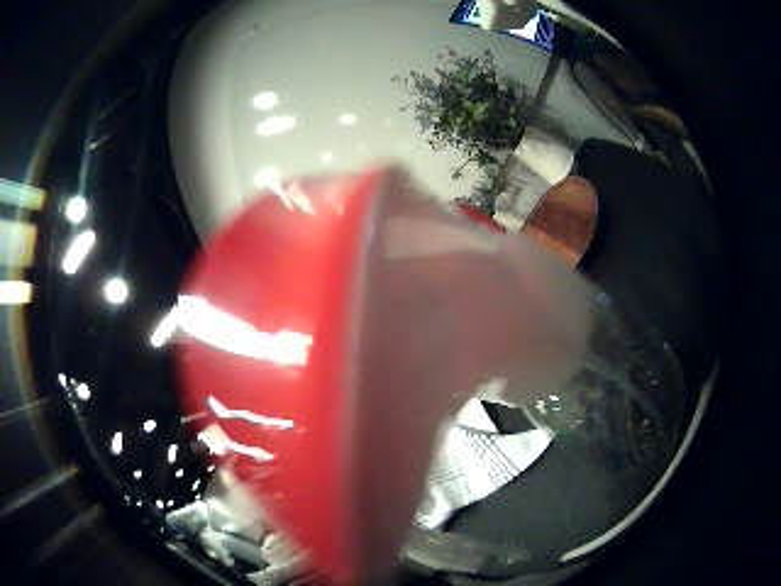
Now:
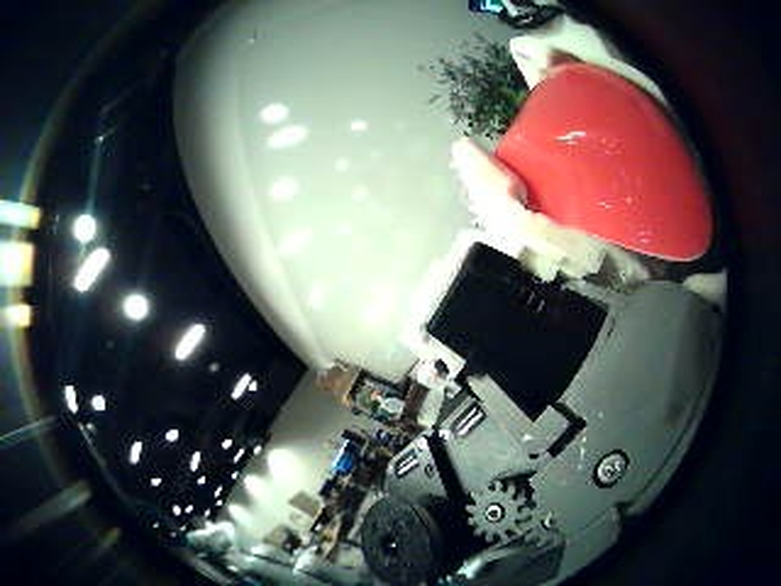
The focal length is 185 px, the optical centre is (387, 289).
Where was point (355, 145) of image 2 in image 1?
[336, 139]
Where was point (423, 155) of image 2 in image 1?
[397, 154]
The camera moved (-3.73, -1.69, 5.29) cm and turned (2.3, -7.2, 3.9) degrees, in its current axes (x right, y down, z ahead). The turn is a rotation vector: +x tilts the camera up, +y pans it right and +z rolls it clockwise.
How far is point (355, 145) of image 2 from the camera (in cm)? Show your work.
Match in image 1: (336, 139)
Lens distortion: too large to triangulate
Depth: about 52.2 cm
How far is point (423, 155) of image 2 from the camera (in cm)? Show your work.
Match in image 1: (397, 154)
Lens distortion: too large to triangulate
Depth: about 46.9 cm
